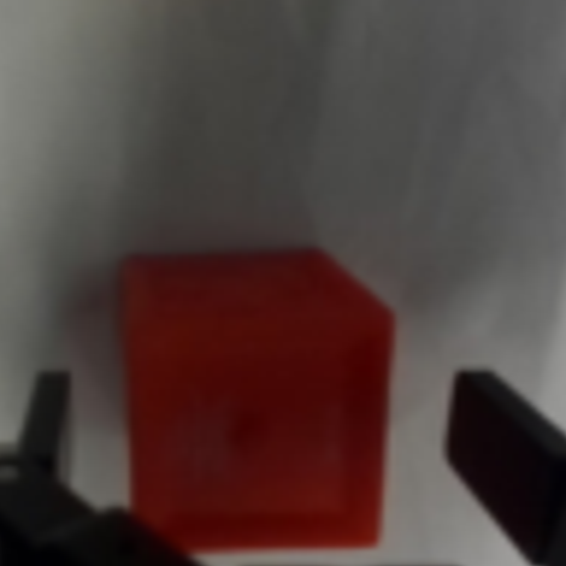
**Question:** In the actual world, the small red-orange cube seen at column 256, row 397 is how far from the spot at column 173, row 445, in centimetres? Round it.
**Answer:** Roughly 2 cm.

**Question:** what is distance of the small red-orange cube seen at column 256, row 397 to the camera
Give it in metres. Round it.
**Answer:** I'd estimate 0.15 m.

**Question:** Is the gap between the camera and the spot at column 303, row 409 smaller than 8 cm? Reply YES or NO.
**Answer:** NO

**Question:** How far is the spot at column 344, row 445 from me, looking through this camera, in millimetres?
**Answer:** 158 mm or so.

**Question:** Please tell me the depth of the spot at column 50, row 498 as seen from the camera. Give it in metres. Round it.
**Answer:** 0.10 m or so.

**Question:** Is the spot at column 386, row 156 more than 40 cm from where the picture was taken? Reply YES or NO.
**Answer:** NO

